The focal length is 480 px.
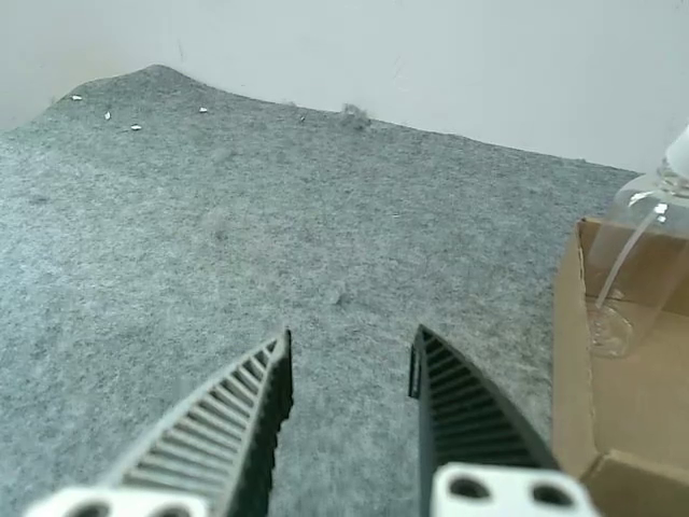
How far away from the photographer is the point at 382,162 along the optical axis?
1.446 feet

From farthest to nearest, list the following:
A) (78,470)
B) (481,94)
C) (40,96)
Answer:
(40,96) > (481,94) > (78,470)

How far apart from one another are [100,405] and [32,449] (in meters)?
0.035

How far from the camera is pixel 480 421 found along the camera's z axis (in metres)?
0.090

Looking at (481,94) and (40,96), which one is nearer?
(481,94)

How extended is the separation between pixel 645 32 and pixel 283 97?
366 mm

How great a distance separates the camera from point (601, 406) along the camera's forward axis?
0.257m

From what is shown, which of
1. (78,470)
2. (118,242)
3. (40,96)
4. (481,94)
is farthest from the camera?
(40,96)

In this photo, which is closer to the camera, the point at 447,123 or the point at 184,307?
the point at 184,307

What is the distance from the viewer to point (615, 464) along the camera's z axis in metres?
0.174

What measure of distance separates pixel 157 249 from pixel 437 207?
216mm

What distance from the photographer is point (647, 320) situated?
0.298 metres

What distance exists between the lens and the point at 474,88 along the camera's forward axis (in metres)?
0.482

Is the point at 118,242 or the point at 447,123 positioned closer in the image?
the point at 118,242

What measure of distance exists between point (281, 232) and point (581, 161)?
1.048 ft

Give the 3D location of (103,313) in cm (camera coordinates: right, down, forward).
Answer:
(-14.5, 3.0, 29.4)

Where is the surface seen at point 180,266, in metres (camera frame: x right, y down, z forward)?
(-0.111, 0.001, 0.329)

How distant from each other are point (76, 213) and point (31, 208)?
0.119 ft

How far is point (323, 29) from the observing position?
0.505 meters

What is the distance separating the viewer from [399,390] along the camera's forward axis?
260 mm

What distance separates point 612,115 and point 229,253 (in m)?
0.367

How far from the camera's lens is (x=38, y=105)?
0.753 meters

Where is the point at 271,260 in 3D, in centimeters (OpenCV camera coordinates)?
(-5.0, -0.3, 33.6)
